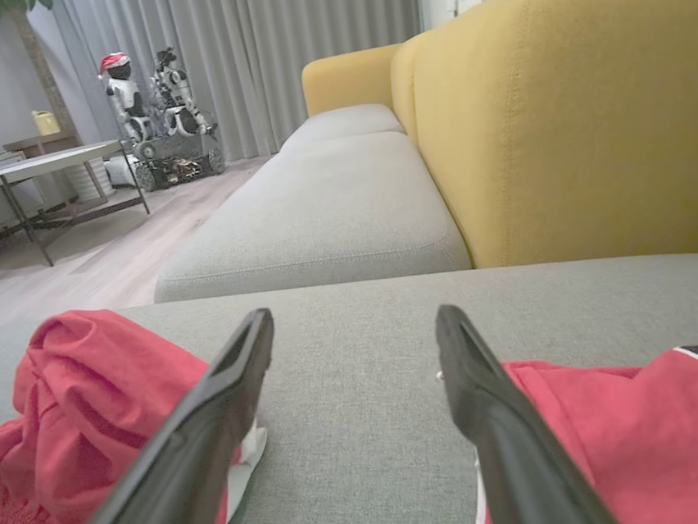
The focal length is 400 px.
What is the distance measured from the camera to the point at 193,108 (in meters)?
3.284

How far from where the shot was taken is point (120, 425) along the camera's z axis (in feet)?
0.619

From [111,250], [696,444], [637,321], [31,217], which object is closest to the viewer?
[696,444]

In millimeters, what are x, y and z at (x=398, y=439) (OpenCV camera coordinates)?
(32, 115, 254)

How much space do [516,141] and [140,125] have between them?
3.618 meters

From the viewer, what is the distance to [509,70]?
503 millimetres

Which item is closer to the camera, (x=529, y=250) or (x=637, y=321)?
(x=637, y=321)

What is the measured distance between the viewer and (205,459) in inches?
2.62

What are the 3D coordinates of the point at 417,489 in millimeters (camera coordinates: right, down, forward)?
(39, 131, 223)

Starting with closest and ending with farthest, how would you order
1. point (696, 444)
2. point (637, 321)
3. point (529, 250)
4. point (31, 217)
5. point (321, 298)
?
point (696, 444) → point (637, 321) → point (321, 298) → point (529, 250) → point (31, 217)

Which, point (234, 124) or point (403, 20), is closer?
point (403, 20)

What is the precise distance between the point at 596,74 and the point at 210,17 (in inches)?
145.60

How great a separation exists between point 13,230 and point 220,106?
1899 millimetres

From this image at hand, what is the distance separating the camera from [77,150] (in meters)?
2.186

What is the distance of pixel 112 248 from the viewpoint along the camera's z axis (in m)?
2.030

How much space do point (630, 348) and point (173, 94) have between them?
362.9 centimetres

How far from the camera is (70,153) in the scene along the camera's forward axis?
205.2cm

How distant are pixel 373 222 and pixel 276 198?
0.892 feet

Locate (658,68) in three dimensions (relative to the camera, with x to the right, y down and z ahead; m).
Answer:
(0.353, -0.221, 0.463)

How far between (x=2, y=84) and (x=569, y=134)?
364.2 centimetres

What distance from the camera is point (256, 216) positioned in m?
0.809

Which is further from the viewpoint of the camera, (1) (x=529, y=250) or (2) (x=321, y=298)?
(1) (x=529, y=250)

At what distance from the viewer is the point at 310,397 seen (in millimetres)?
301
